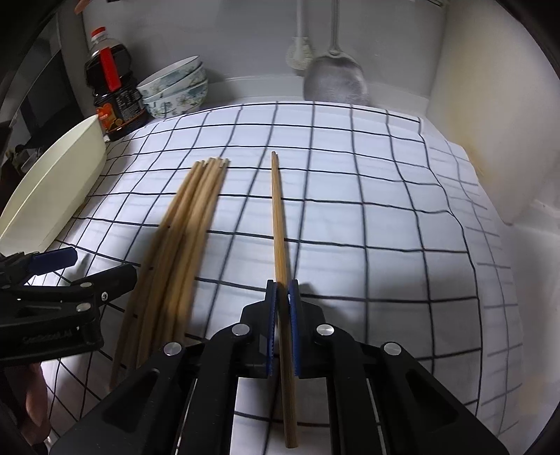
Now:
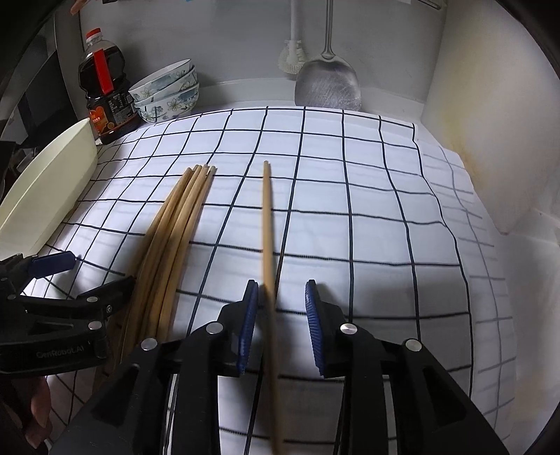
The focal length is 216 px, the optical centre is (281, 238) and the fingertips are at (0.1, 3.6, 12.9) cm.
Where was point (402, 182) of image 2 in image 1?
[410, 174]
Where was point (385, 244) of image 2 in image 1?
[397, 231]
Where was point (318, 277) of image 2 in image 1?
[335, 263]
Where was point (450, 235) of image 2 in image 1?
[457, 223]
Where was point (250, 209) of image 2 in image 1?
[266, 198]
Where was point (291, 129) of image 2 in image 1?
[301, 123]
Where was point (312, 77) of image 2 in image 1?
[320, 73]
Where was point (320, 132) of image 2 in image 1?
[329, 126]
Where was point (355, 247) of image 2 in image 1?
[369, 234]
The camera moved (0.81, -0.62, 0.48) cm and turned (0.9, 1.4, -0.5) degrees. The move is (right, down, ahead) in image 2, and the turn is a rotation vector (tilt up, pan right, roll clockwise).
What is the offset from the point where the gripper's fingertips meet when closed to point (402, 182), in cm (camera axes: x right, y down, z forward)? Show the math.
Match in image 1: (410, 174)
Lens distortion: too large to triangulate
Estimated depth ≈ 18.6 cm
Right of the camera ≈ 12.1 cm
Down from the camera ≈ -5.6 cm
From the fingertips = (right, down, depth) − fingertips = (12.1, -5.6, 18.6) − (0.1, 3.6, 12.9) = (12.0, -9.2, 5.7) cm
Between the fingers? no
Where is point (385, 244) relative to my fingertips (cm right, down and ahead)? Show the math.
Match in image 1: (397, 231)
Lens distortion: too large to triangulate
Estimated depth ≈ 14.5 cm
Right of the camera ≈ 7.7 cm
Down from the camera ≈ 0.4 cm
From the fingertips = (right, down, depth) − fingertips = (7.7, 0.4, 14.5) − (0.1, 3.6, 12.9) = (7.6, -3.2, 1.6) cm
Between the fingers? no
